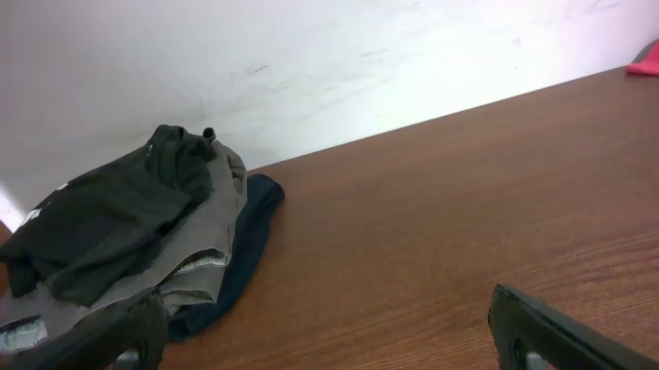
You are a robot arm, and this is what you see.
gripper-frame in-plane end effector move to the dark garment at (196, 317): 0.123 meters left and 0.171 meters down
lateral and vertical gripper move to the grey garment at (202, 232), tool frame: 0.120 meters left and 0.106 meters down
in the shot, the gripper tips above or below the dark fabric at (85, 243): below
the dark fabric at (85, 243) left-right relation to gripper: left
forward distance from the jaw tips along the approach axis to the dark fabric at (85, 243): 0.178 meters
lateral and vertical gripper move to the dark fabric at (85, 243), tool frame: 0.223 meters left and 0.109 meters down
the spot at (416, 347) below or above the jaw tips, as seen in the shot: below
